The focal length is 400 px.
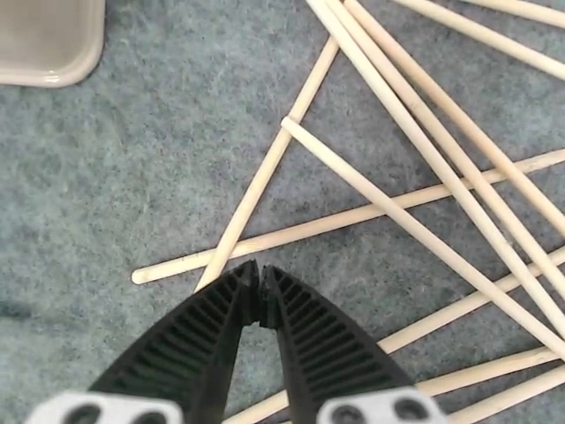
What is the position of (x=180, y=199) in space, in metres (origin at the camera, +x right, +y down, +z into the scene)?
(-0.039, -0.003, 0.161)

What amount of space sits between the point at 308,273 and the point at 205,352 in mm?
78

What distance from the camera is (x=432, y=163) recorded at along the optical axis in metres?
0.164

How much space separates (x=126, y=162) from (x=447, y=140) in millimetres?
131

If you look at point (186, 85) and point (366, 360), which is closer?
point (366, 360)

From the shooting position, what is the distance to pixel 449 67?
17.5 cm

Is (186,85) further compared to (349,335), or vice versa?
(186,85)

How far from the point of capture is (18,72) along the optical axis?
0.152 m

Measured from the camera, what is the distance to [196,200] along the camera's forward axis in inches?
6.36

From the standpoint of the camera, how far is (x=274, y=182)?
0.539 feet

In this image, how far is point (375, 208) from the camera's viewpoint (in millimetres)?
162

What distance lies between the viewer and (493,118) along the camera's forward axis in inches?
6.83

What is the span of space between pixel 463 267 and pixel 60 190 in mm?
161

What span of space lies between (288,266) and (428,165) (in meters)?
0.072

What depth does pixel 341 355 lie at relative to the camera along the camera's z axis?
88mm

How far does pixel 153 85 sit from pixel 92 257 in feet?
0.241

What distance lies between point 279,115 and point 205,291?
0.283 ft

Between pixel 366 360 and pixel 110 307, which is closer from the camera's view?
pixel 366 360

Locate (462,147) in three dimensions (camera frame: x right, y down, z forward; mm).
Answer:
(78, -25, 171)

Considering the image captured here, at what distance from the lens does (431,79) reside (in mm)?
170

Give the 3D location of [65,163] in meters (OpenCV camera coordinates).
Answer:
(-0.084, -0.017, 0.160)
